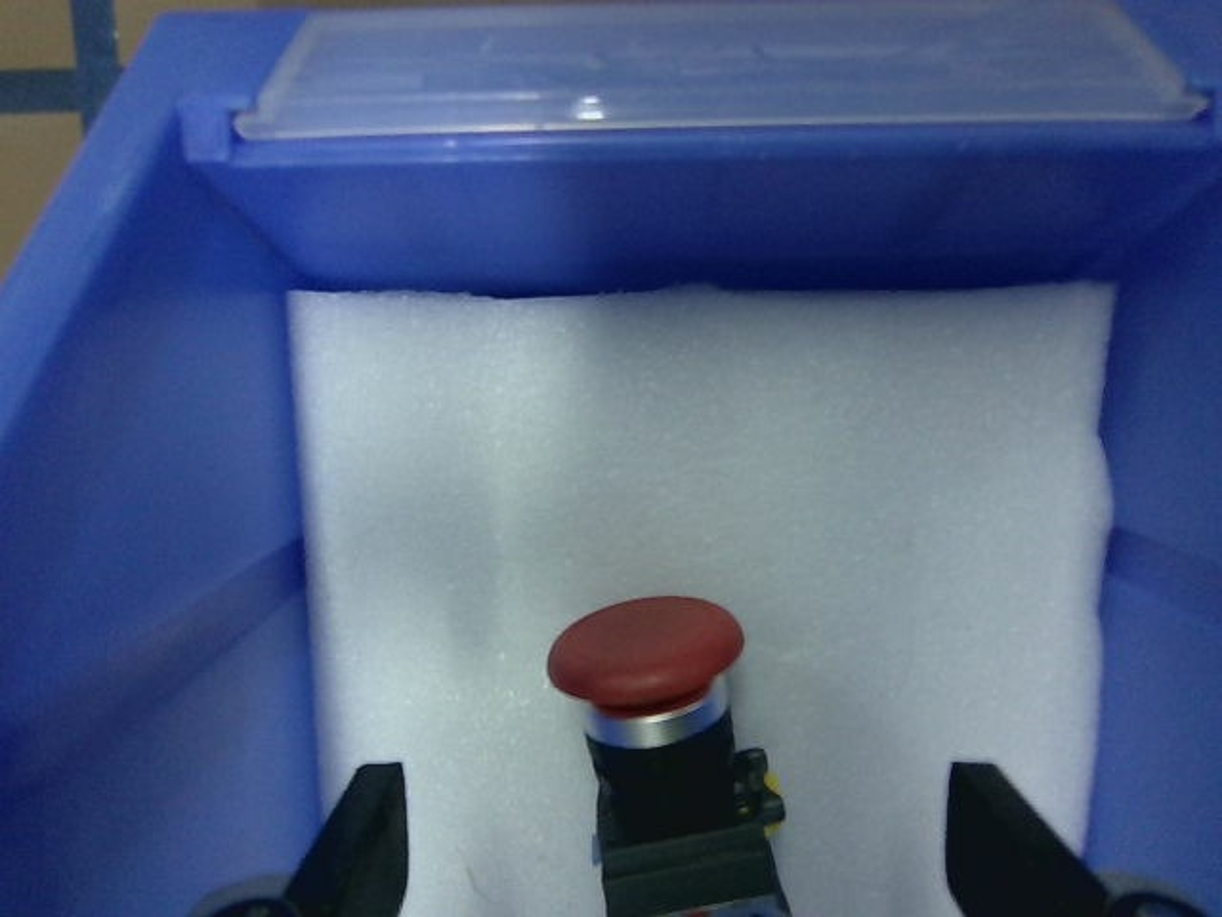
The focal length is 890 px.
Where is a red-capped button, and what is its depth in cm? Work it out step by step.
Location: (642, 658)
Edge pixels: (548, 672), (742, 640)
Span in pixels = √((742 − 548)² + (672 − 640)²) = 197 px
Physical span ≈ 3.7 cm
Distance = focal length × physical span ÷ span in pixels = 890 × 3.7 ÷ 197 = 16.7 cm
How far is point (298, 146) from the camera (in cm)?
14.4
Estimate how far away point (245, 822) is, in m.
0.16
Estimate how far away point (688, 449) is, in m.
0.19
